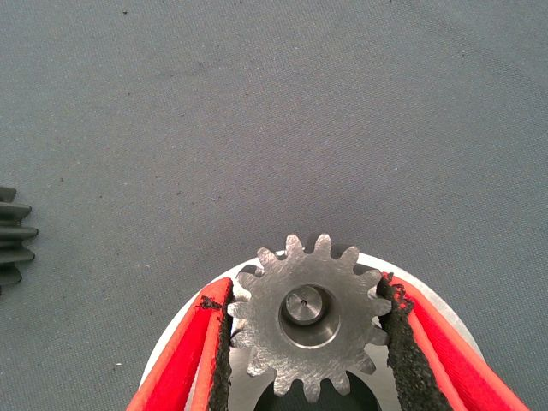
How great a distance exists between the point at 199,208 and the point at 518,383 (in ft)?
0.483

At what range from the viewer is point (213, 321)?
2.95 inches

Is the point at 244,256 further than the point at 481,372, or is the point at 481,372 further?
the point at 244,256

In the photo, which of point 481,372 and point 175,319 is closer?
point 481,372

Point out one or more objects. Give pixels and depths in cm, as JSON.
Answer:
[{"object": "smaller gear", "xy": [308, 343], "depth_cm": 7.9}]

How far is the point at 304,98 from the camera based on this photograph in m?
0.140

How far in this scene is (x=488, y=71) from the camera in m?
0.142

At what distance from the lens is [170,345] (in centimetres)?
6.7

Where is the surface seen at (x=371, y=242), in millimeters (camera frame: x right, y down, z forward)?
(38, 17, 136)

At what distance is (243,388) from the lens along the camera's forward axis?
0.399 feet

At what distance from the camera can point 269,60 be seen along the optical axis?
141 millimetres

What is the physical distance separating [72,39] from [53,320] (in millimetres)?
117

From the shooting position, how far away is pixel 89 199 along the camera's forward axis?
0.439 ft

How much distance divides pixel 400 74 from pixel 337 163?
4.8 centimetres

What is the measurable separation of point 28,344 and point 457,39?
21.9cm

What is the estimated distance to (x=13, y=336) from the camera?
0.424 feet

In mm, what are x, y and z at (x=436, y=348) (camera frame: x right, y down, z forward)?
(33, 31, 69)
